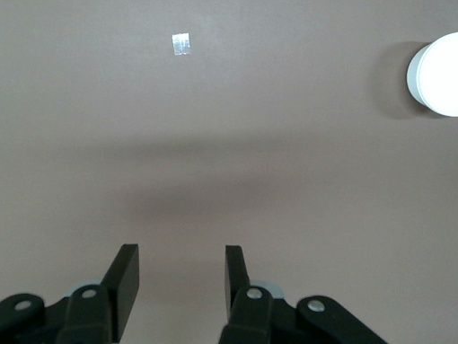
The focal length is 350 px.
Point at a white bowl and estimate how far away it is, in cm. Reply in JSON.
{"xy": [450, 74], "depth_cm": 51.0}
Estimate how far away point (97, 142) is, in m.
0.541
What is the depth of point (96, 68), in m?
0.523
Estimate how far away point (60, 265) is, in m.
0.571
